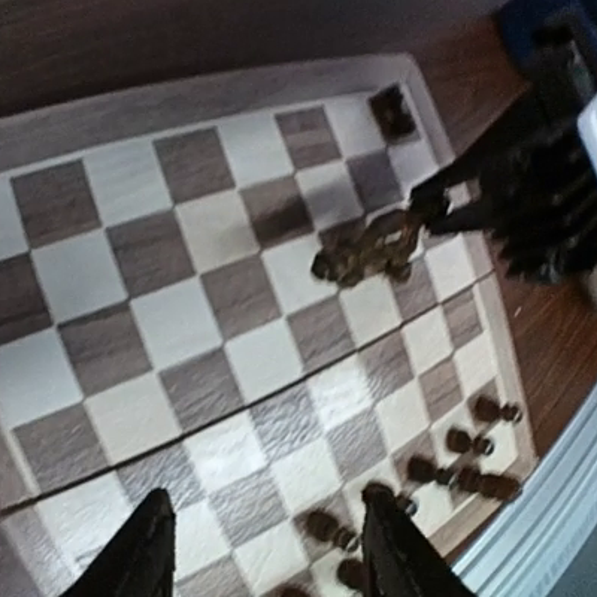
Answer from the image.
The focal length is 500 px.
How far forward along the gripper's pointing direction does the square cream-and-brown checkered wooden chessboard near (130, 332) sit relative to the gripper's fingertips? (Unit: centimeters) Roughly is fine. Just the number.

10

